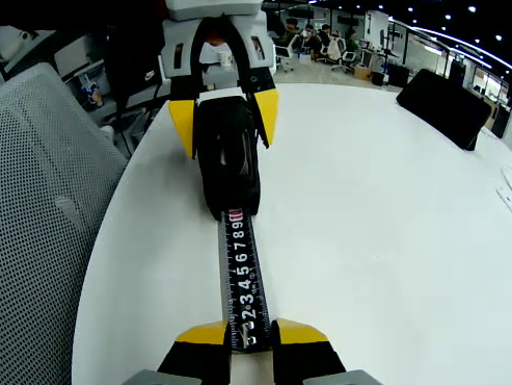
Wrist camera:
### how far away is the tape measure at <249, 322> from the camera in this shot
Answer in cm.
Roughly 12.1 centimeters.

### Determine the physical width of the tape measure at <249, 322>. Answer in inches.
Roughly 0.9 inches.

